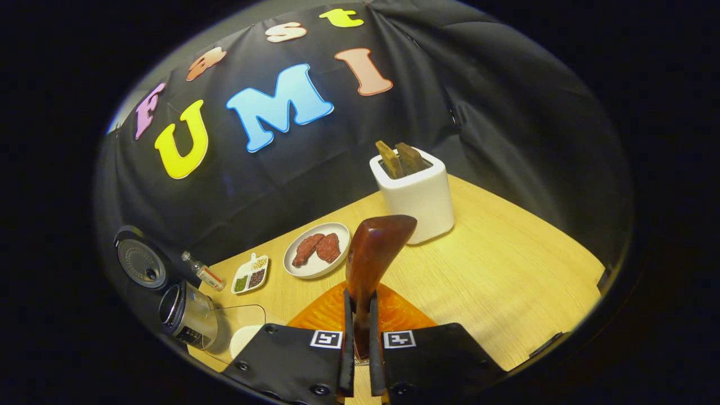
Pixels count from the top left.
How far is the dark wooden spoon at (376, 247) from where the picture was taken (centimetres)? That's 8.8cm.
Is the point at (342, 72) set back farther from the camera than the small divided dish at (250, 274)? yes
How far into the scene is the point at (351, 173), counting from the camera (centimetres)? The point at (351, 173) sits about 71.7cm away.
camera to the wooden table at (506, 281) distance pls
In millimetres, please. The camera is 193mm from the wooden table at (506, 281).
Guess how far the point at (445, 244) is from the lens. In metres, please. Around 0.324m.
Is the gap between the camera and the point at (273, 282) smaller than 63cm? yes
